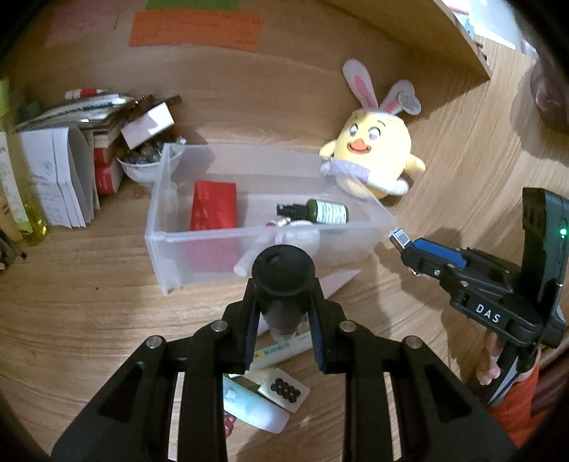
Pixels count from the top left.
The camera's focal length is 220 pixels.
Operator: What's the camera depth reading for the bowl at (x=141, y=168) (mm)? Number only.
Robot: 234
Operator: Give me the range from the camera to the dark green spray bottle at (x=320, y=211). Use mm. Number only.
Robot: 273
Operator: What's the range from the camera to the black-capped bottle at (x=283, y=273) (mm)? Number only.
Robot: 87
Operator: ok so the yellow chick plush at (x=375, y=149) and the small card at (x=285, y=389), which one is further away from the camera in this shot
Robot: yellow chick plush
Operator: Compared to the red packet at (x=213, y=204), how much farther from the lens is the spot at (x=325, y=94) (mm)? Number only.
Robot: 113
Operator: Which is farther out, the spot at (x=253, y=337) or the spot at (x=411, y=327)?
Robot: spot at (x=411, y=327)
Operator: Who's farther from the camera here, the spot at (x=182, y=115) or the spot at (x=176, y=153)?
Robot: spot at (x=182, y=115)
Operator: How far does the camera sit from the spot at (x=337, y=195) (mm)? Number only.
Robot: 342
